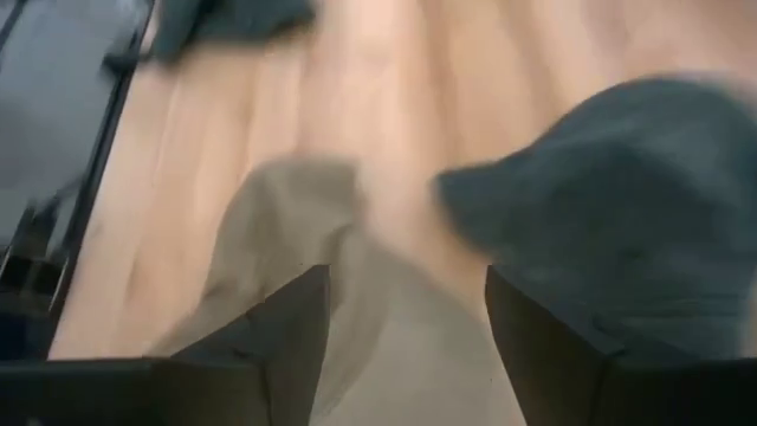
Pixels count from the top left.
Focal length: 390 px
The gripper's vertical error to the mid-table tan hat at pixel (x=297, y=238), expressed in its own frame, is 4.2 centimetres down.
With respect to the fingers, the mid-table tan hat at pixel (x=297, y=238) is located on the left.
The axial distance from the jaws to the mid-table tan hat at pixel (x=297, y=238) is 12.3 centimetres.
